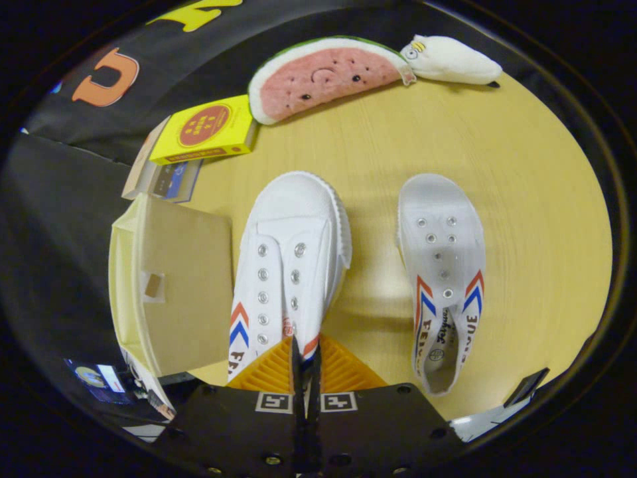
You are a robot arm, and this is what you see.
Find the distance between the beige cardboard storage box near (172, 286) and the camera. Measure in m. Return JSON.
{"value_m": 0.21}
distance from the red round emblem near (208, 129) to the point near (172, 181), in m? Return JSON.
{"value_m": 0.17}
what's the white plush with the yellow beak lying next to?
the watermelon slice plush
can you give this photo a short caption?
a gripper reaches toward a pair of white sneakers on a table with plush toys and boxes around them.
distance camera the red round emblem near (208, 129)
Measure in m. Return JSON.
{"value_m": 0.34}
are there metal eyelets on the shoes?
yes, there are
